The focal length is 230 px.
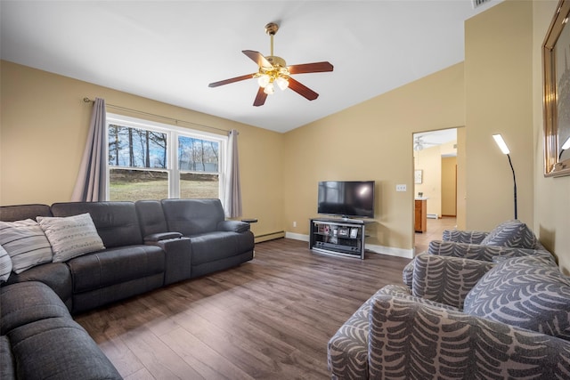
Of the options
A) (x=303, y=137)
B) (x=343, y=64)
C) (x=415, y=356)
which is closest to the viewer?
(x=415, y=356)

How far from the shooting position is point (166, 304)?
2291mm

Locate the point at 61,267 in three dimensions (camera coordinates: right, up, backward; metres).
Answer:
(-1.84, -0.64, -1.91)

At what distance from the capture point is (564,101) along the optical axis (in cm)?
129

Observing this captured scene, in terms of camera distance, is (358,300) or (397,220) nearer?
(358,300)

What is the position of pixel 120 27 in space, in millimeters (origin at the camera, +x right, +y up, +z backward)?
(-1562, 1549, -2207)

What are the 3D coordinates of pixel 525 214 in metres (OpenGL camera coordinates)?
(2.54, -0.25, -2.45)

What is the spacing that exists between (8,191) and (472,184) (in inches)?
203

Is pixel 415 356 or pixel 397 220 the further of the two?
pixel 397 220

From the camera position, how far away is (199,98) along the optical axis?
143 inches

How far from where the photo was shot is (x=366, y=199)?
13.6 feet

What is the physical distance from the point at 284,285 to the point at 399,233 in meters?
2.35

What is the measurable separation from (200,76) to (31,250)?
2.51m

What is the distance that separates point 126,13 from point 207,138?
2.34 m

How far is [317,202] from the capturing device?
196 inches

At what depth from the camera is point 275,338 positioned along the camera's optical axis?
1.78 meters

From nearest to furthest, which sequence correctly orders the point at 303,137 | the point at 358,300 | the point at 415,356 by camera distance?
the point at 415,356
the point at 358,300
the point at 303,137

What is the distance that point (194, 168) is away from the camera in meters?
4.17

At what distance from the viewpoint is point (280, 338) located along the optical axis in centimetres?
178

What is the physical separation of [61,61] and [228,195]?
2.74 meters

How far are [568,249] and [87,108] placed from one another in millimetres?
4586

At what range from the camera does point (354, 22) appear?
97.1 inches

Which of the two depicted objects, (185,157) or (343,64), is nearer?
(343,64)
